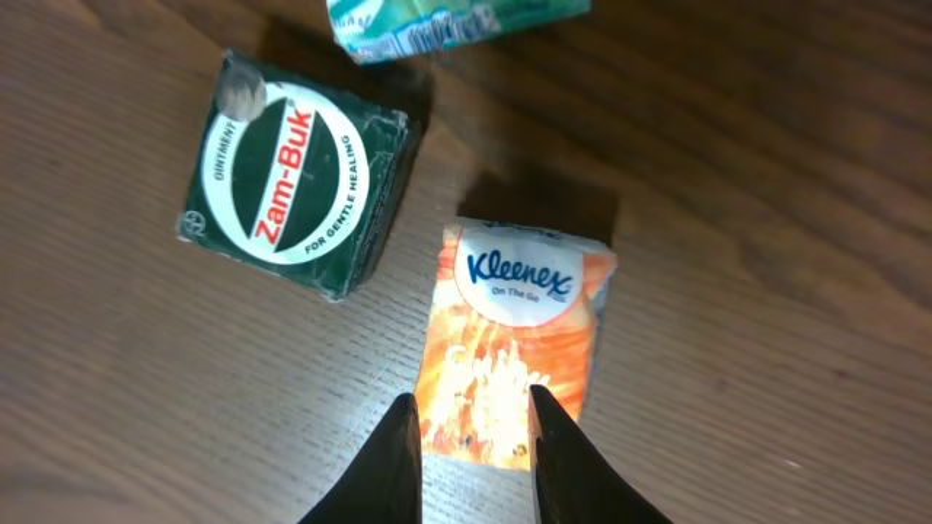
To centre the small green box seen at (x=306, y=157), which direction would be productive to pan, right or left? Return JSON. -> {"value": "left"}
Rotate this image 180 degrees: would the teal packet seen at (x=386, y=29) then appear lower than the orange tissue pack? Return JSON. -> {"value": "yes"}
